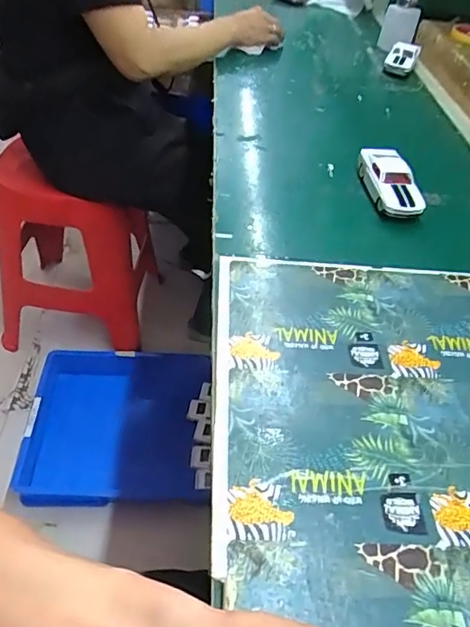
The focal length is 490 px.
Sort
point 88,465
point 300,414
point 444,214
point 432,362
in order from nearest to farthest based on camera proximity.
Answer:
1. point 300,414
2. point 432,362
3. point 444,214
4. point 88,465

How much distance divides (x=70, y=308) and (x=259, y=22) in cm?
76.2

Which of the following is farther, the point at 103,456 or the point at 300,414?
the point at 103,456

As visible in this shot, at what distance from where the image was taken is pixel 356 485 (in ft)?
1.17

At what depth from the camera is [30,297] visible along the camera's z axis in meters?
1.22

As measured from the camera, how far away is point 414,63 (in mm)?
863

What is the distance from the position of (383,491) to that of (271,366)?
0.433ft

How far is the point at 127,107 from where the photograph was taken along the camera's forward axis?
949 mm

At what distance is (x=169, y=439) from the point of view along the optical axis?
117.9 centimetres

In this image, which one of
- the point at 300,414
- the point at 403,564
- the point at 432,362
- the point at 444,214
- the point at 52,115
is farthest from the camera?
the point at 52,115

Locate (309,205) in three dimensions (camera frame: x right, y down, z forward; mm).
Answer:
(97, -142, 647)

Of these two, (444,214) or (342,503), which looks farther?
(444,214)

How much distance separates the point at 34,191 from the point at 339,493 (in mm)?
940

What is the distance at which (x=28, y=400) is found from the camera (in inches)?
48.68

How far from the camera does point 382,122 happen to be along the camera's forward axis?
0.87m

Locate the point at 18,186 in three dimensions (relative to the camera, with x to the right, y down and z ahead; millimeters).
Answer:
(-461, -270, 1046)

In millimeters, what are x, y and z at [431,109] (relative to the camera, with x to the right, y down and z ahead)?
(319, -332, 801)

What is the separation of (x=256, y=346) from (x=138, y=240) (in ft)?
3.75

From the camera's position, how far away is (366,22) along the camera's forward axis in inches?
45.31

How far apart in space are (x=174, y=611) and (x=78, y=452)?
102.7cm

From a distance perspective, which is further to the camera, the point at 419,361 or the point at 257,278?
the point at 257,278

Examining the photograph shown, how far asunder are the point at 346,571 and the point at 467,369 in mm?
215

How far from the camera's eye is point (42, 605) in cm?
24.6
